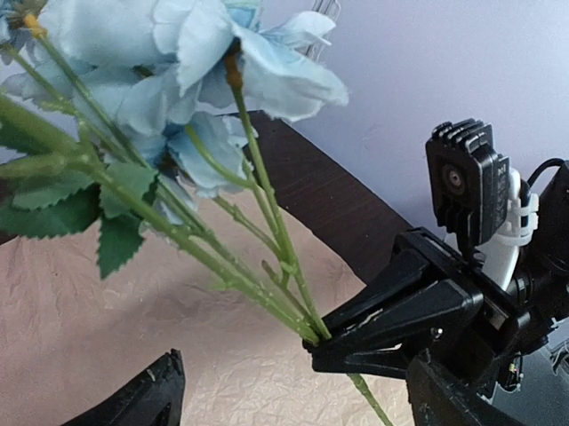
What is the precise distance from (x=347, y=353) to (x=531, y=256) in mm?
144

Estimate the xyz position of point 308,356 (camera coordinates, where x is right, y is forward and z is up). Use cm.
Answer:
(1.9, 32.8, -15.9)

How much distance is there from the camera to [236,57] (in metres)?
0.07

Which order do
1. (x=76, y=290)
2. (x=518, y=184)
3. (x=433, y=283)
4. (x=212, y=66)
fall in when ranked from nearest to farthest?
(x=212, y=66), (x=518, y=184), (x=433, y=283), (x=76, y=290)

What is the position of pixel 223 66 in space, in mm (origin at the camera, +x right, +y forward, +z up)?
(-18, 69, 40)

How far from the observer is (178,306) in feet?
1.02

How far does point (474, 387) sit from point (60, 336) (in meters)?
0.34

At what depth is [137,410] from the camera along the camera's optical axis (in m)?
0.06

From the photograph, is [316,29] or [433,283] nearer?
[316,29]

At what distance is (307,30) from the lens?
0.08 meters

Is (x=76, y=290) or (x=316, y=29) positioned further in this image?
(x=76, y=290)

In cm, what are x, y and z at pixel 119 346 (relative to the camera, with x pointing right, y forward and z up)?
(-17.3, 24.7, -12.5)

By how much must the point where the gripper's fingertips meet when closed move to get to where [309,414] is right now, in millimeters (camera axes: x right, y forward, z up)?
(18, 186, -159)

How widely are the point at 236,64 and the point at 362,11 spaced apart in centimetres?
71.9

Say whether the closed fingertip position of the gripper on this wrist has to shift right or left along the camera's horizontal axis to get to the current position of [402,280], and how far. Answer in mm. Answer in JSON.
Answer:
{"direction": "right", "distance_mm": 57}

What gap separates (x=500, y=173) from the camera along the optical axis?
0.10 metres

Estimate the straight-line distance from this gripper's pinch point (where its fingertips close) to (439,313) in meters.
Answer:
0.08

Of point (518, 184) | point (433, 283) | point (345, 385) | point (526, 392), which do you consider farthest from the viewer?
point (526, 392)

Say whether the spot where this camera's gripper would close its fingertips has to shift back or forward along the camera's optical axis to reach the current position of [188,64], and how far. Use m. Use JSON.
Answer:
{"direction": "back", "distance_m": 0.035}

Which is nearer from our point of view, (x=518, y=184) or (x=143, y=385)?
(x=143, y=385)

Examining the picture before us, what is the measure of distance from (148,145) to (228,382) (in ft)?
0.91

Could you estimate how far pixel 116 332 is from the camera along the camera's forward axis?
0.835ft

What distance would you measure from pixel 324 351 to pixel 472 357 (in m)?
0.09

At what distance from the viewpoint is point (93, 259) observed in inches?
11.56

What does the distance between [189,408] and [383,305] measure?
0.23 m

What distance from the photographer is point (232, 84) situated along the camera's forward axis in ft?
0.23

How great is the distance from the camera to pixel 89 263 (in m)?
0.29
